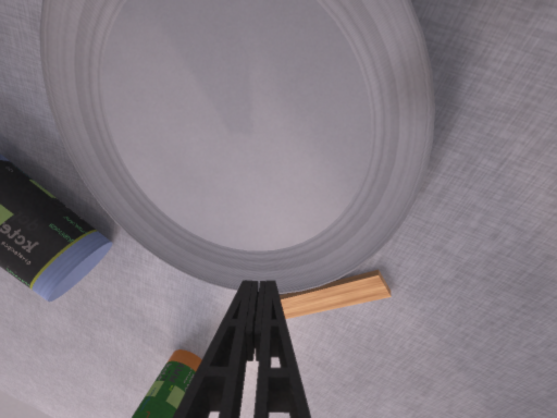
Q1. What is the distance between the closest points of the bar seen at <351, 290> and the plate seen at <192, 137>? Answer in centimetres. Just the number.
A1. 1.9

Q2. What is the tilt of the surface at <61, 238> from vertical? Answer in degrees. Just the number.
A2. 11

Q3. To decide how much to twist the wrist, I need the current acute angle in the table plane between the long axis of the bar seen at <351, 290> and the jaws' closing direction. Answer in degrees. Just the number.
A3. 33

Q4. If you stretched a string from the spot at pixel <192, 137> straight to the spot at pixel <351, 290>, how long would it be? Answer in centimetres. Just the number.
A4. 16.0

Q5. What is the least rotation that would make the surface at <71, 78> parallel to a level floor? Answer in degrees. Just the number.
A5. 30

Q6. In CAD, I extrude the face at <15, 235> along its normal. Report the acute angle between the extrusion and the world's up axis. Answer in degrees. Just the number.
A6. 48

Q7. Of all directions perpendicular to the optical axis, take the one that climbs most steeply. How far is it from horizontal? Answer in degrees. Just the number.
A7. 35

